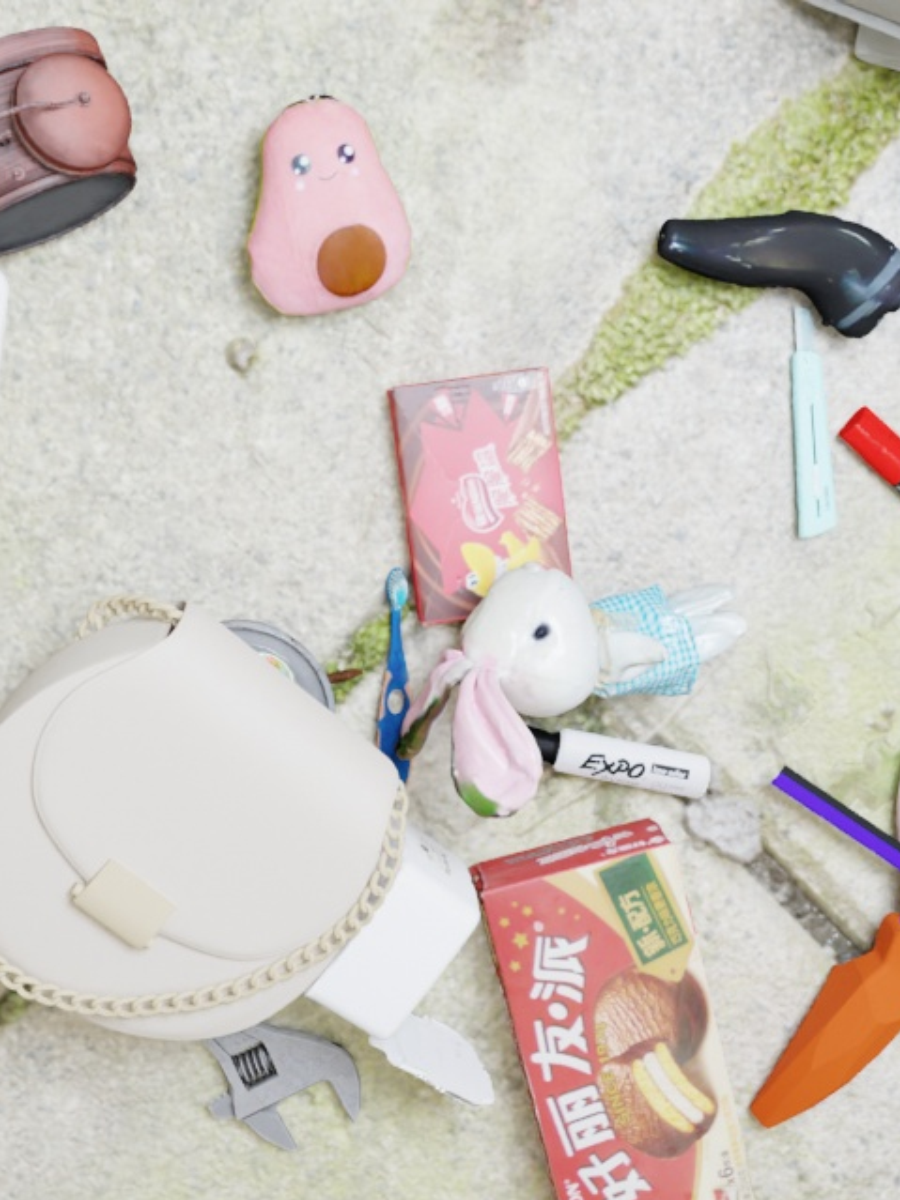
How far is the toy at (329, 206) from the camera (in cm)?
91.0
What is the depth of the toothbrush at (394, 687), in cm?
97.4
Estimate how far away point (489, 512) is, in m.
0.947
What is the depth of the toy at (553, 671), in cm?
92.3
